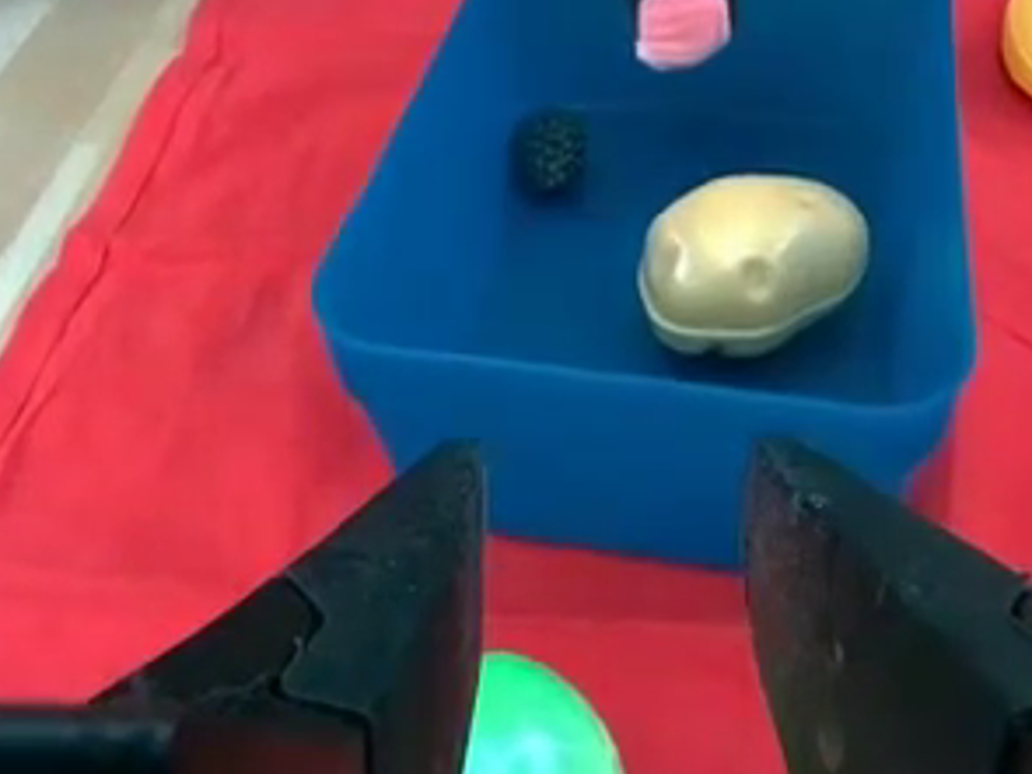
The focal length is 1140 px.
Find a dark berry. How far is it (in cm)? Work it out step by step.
Pixel: (554, 155)
Opposite edges: (547, 110), (547, 197)
Span in the image = 197 - 110 = 87 px
True span ≈ 2.7 cm
Depth = focal length * true span / span in the image = 1140 * 2.7 / 87 = 35.4 cm
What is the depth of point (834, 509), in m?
0.086
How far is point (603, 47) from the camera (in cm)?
36.1
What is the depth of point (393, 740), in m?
0.065
